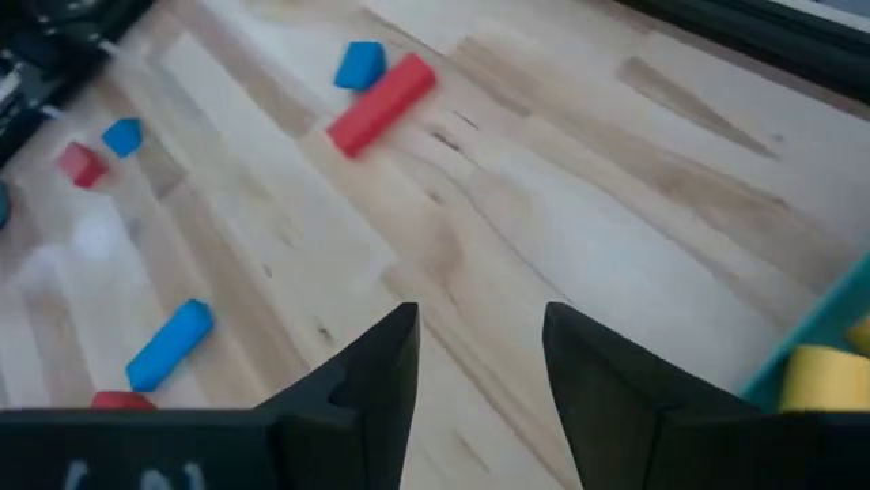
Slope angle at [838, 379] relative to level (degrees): 7°
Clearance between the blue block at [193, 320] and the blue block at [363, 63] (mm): 197 mm
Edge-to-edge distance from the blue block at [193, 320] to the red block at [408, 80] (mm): 157 mm
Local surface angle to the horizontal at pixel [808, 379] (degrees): 16°
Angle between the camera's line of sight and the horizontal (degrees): 60°
